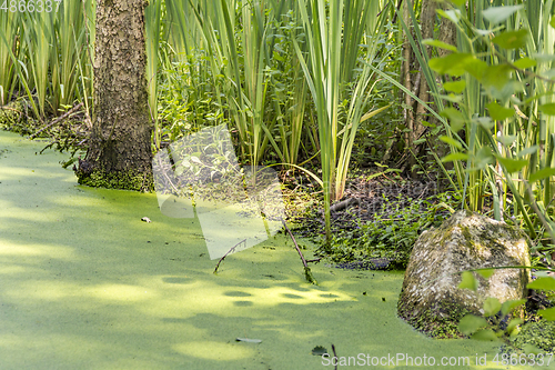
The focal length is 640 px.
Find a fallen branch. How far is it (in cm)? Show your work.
Position in the image: (302, 257)
Edges: (282, 219), (313, 283)
Apparent size = √((313 − 282)² + (283 − 219)²) = 71 px
Physical size ≈ 26.6 cm
Distance from the camera = focal length × physical size / apparent size = 640 × 26.6 / 71 = 239.8 cm
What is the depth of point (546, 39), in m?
2.260
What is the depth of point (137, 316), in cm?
200.3
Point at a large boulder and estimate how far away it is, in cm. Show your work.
Position in the image: (455, 258)
Edges: (401, 317), (517, 229)
Apparent size = √((517 − 401)² + (317 − 229)²) = 146 px
Physical size ≈ 50.4 cm
Distance from the camera = focal length × physical size / apparent size = 640 × 50.4 / 146 = 220.9 cm
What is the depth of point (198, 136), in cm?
353.0
